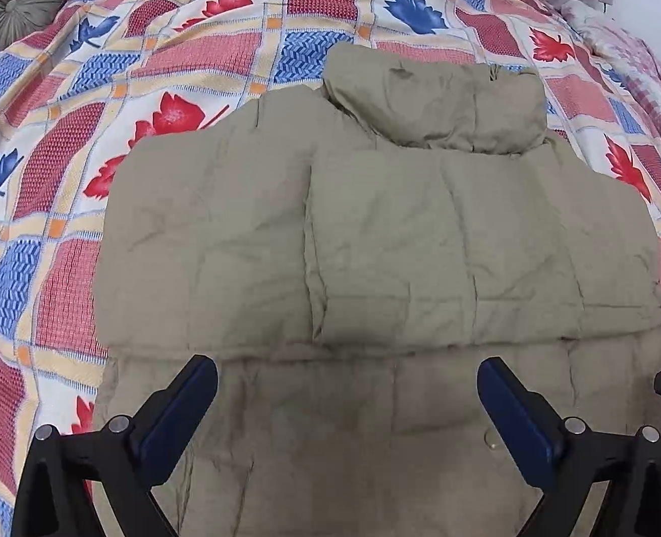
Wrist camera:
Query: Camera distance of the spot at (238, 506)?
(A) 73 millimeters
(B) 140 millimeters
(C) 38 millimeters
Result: (B)
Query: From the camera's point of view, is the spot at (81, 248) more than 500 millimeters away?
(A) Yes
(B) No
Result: (B)
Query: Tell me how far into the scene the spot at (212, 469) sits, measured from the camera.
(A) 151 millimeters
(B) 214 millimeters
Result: (A)
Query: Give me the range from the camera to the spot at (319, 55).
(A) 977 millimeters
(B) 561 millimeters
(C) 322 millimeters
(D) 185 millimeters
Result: (C)
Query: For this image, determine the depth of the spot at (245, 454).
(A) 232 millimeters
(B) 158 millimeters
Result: (B)
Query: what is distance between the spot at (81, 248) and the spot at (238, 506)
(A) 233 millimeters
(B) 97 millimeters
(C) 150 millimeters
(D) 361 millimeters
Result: (A)
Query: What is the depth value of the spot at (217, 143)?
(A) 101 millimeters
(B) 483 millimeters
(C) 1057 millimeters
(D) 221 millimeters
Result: (D)
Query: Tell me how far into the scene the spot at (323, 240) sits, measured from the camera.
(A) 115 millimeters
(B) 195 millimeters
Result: (B)
